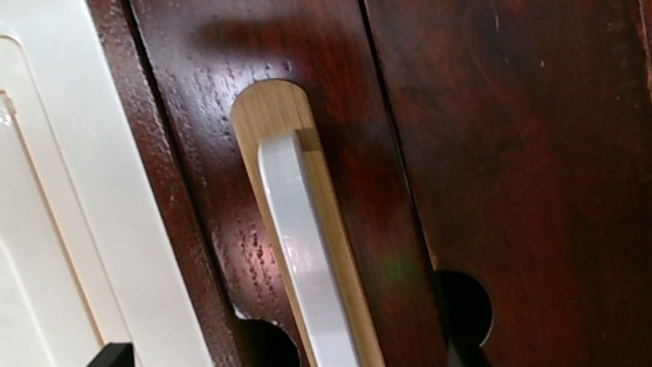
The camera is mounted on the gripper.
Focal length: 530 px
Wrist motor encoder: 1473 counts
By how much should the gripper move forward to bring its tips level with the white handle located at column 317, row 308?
14 mm
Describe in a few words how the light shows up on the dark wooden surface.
Glossy reflections in places
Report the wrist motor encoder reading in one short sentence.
The wrist motor encoder reads 1473 counts.
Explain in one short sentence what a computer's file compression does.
File compression encodes data so that it takes up less storage space.
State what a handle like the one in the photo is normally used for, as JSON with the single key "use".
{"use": "gripping something to pull or move it"}
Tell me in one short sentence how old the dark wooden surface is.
I can't tell its age from the photo.
